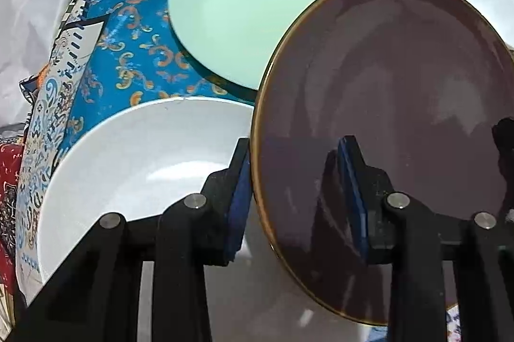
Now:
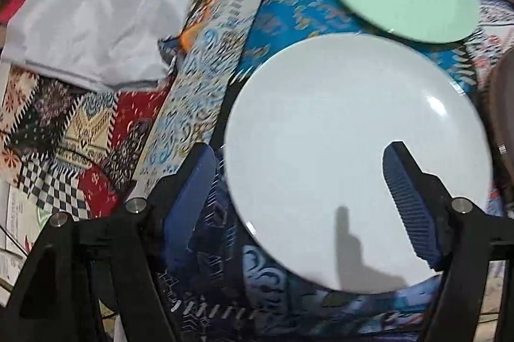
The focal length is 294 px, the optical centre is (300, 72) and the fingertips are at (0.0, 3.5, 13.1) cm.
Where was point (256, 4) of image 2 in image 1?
[92, 44]
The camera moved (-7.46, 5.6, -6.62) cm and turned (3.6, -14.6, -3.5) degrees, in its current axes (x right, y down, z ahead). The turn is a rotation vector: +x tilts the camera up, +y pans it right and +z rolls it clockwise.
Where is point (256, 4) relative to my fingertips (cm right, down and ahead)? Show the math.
Match in image 1: (92, 44)
Lens distortion: too large to triangulate
Depth: about 32.1 cm
Right of the camera: about -5.0 cm
Down from the camera: about -7.7 cm
Offset = (right, down, depth) - fingertips = (-5.0, -7.7, 32.1) - (0.0, 3.5, 13.1) = (-5.0, -11.2, 19.0) cm
Would closing now pinch that exact spot? no
